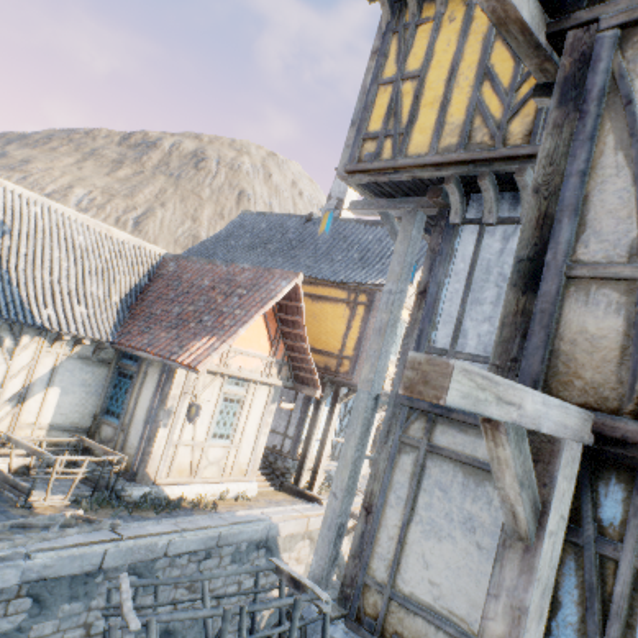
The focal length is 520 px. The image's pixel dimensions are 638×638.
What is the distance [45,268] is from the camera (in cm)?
1323

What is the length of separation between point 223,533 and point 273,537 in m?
1.93

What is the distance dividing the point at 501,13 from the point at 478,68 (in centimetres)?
305

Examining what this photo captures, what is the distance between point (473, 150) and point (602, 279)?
371 centimetres

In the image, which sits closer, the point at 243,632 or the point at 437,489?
the point at 243,632

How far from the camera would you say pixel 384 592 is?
20.7 ft

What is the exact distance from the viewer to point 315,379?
15.6 meters

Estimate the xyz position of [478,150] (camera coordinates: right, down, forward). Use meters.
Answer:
(1.98, -2.09, 6.34)

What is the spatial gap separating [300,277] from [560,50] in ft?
33.7

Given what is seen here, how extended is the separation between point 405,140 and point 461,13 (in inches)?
76.2

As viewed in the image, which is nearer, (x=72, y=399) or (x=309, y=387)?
(x=72, y=399)

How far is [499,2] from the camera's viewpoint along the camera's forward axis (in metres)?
3.83

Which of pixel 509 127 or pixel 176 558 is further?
pixel 176 558

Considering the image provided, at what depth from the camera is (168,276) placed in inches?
633

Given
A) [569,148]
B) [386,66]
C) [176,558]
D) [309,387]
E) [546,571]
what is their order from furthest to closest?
[309,387] > [176,558] > [386,66] > [569,148] > [546,571]

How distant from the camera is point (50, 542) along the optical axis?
906 centimetres

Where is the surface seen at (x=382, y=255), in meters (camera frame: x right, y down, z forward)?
(2.26, -2.19, 17.85)

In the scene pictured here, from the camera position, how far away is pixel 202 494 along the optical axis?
13950 millimetres

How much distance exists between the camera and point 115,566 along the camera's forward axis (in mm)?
9837

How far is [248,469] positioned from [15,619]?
7.35 m

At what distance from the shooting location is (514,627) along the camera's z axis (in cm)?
277

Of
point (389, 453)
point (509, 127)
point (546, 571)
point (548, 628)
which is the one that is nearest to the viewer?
point (546, 571)

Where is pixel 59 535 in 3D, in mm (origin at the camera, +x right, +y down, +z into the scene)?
(-4328, 3661, 9284)
